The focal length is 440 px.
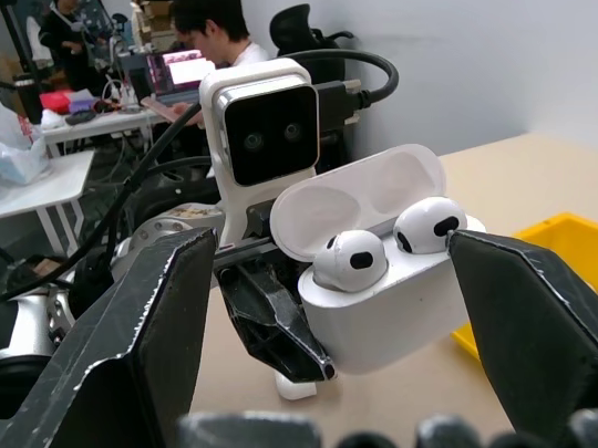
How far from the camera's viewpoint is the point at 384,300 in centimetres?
11.4

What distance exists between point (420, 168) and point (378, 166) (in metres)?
0.014

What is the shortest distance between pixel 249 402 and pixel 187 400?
12.34 inches

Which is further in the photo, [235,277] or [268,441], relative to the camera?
[235,277]

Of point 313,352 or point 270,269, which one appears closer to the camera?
point 313,352

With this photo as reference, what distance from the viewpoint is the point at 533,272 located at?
0.234 feet

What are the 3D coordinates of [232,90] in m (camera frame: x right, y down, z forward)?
(-0.027, -0.053, 0.176)

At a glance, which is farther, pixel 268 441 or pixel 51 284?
pixel 51 284

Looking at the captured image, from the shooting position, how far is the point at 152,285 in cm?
6.8

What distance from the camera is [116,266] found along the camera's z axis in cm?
28.9

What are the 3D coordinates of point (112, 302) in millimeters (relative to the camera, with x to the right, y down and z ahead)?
(-28, 12, 66)

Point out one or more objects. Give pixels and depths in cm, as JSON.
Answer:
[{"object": "white case", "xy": [380, 285], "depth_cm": 11.4}]

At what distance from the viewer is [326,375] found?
120 mm

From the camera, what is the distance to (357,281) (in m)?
0.114

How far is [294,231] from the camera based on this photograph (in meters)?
0.151

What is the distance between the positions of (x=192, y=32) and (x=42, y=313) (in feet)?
3.741

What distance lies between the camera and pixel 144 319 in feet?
0.203

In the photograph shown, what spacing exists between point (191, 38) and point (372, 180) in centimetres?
129.2
